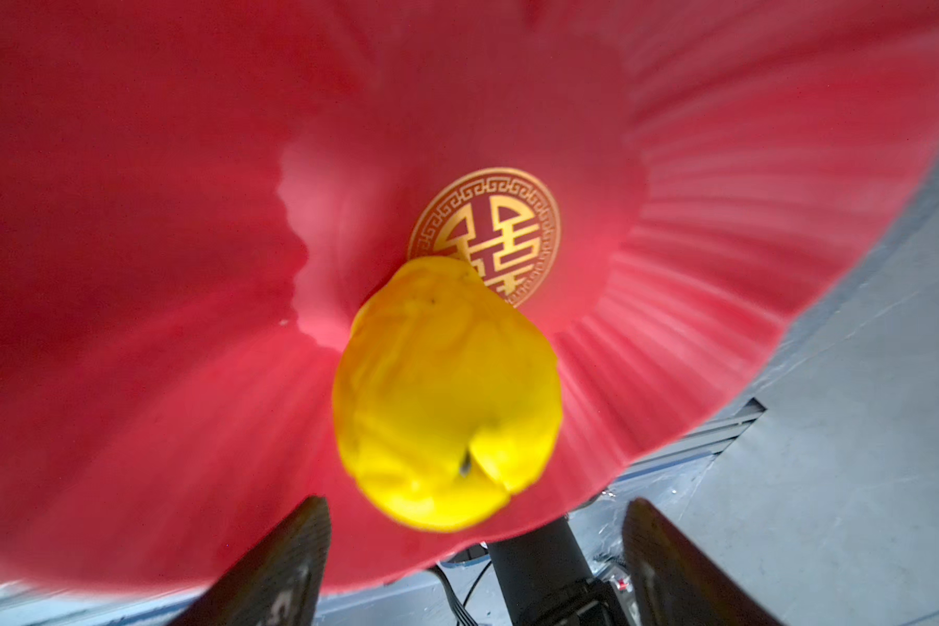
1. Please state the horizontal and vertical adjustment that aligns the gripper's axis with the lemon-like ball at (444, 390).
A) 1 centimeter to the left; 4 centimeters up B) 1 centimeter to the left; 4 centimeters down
A)
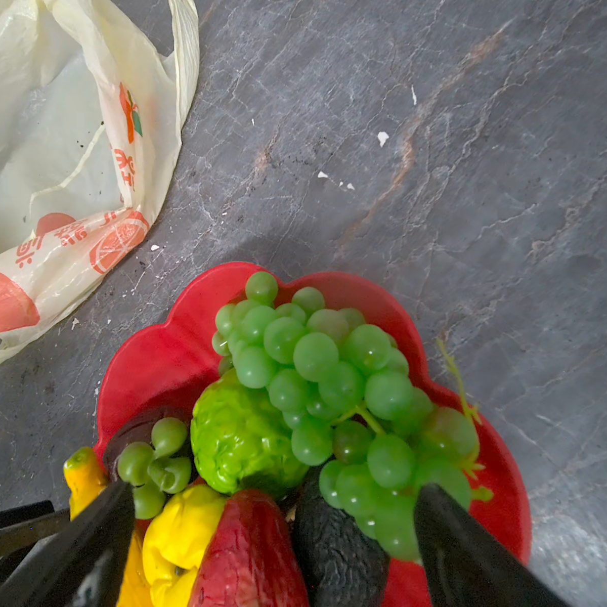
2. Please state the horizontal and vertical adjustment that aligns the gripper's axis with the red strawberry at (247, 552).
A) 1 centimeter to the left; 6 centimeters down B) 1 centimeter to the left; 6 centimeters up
A)
